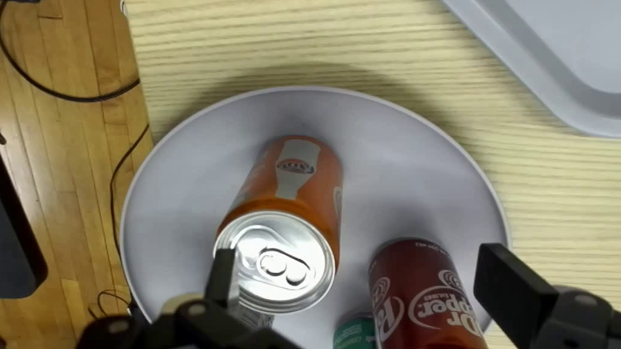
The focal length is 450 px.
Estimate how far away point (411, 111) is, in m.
0.238
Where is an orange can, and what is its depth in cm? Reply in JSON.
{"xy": [279, 226], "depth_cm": 18.1}
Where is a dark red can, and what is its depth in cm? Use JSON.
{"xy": [428, 326], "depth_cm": 21.8}
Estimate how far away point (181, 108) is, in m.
0.272
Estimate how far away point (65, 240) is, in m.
1.416
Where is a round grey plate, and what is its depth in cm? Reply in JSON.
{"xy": [419, 193], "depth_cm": 27.3}
